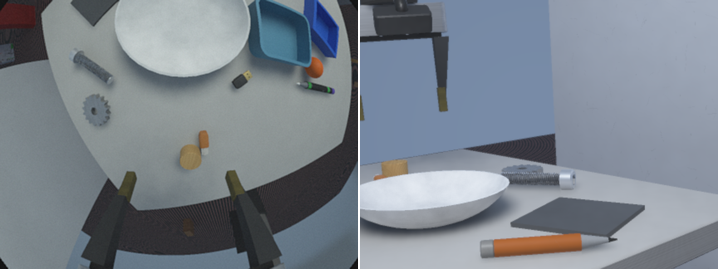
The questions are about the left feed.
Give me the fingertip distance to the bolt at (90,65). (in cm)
20.2 cm from the fingertips.
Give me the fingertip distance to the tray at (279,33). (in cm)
26.1 cm from the fingertips.
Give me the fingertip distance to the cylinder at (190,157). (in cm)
7.3 cm from the fingertips.
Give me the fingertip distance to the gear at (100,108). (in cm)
16.6 cm from the fingertips.
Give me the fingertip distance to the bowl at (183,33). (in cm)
18.2 cm from the fingertips.
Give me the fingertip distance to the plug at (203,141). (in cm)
8.7 cm from the fingertips.
